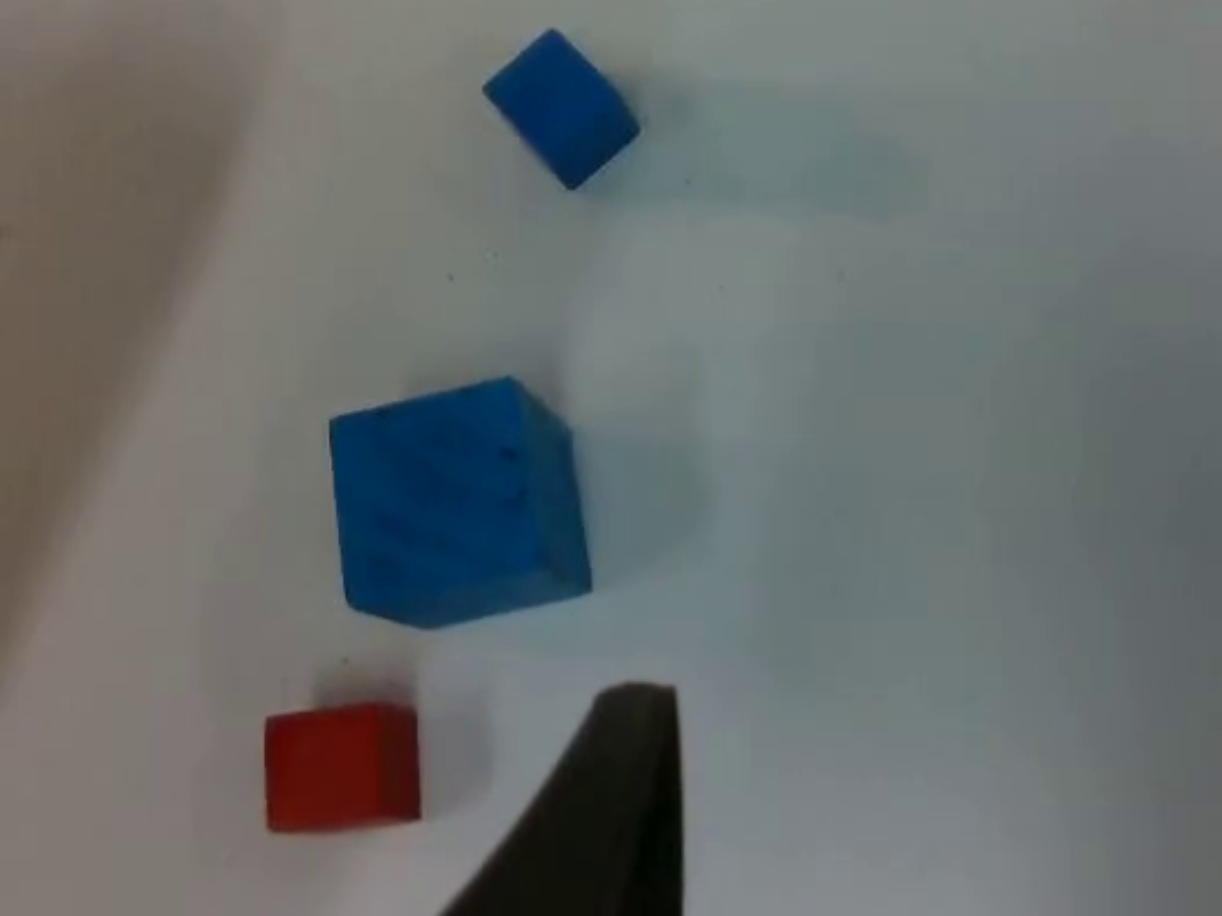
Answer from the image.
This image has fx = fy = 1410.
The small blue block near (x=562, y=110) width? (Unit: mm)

39 millimeters

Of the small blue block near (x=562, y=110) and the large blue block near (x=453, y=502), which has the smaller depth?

The large blue block

